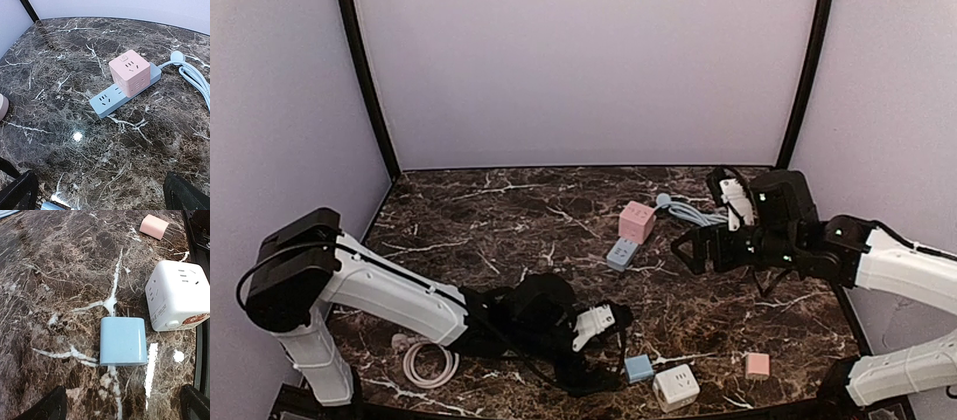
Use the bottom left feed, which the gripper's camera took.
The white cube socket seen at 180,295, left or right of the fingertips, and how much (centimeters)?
Right: 4.7 centimeters
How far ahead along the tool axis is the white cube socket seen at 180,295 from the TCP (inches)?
2.2 inches
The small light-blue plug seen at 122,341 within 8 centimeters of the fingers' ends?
Yes
